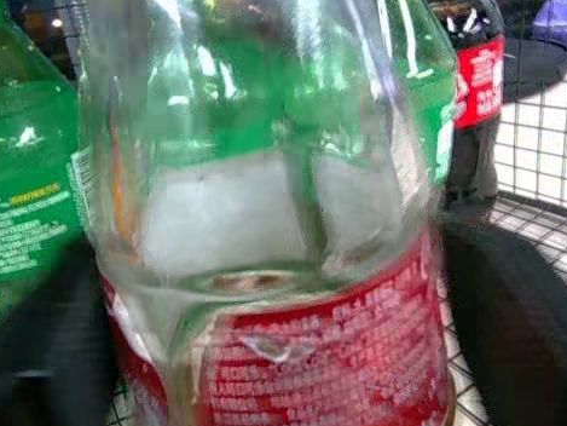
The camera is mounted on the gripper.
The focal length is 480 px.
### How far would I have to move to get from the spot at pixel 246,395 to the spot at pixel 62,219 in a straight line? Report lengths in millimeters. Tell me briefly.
Just about 95 millimetres.

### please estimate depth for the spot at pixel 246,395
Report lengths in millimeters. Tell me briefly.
About 65 millimetres.

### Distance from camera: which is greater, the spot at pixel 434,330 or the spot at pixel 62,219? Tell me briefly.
Probably the spot at pixel 62,219.

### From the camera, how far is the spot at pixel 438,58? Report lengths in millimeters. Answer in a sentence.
Its depth is about 170 millimetres.

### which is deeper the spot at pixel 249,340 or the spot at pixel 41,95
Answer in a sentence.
It would be the spot at pixel 41,95.

